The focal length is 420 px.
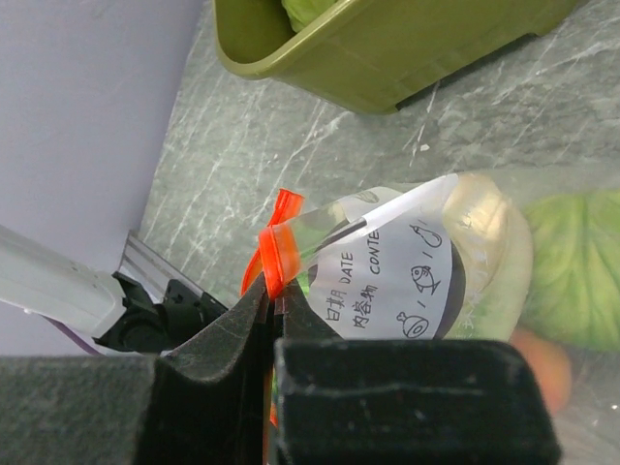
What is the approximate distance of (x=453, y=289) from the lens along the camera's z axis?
166 millimetres

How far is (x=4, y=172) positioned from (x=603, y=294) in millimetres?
737

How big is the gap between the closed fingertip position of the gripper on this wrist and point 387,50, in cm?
23.1

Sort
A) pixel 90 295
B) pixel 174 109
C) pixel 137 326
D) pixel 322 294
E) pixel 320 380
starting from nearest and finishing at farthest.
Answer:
1. pixel 320 380
2. pixel 322 294
3. pixel 90 295
4. pixel 137 326
5. pixel 174 109

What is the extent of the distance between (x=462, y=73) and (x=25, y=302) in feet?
1.52

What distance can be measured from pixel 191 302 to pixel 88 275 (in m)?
0.17

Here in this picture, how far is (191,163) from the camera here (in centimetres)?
67.1

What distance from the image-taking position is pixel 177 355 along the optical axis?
8.0cm

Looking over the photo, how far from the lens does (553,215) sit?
26.3cm

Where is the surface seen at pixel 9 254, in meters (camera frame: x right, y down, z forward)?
(-0.271, 0.020, 0.364)

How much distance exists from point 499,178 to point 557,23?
0.13 metres

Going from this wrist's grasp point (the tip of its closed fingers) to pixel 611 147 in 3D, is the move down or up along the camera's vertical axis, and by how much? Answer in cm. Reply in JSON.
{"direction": "up", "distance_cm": 7.7}

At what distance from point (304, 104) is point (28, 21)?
16.83 inches

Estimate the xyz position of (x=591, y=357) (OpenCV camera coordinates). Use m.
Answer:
(0.179, 0.080, 0.272)

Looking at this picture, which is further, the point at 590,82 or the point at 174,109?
the point at 174,109

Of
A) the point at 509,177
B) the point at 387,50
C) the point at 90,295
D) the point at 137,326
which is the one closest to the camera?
the point at 387,50

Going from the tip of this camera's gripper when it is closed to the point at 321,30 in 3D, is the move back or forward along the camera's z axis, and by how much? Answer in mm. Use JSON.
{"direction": "forward", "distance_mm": 120}

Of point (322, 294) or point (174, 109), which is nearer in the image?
point (322, 294)

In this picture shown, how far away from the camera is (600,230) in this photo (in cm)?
25.5

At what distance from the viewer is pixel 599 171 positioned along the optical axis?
30.1 cm

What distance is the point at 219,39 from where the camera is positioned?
1.138ft

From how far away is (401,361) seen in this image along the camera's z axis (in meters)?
0.03

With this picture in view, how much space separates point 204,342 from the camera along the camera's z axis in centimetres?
8.8

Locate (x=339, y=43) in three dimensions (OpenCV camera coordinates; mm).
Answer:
(20, -130, 289)

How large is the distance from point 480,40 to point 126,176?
62.1 centimetres

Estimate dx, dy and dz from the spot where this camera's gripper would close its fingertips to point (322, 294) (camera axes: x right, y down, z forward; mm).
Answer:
(16, 4, 3)

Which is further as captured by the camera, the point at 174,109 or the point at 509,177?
the point at 174,109
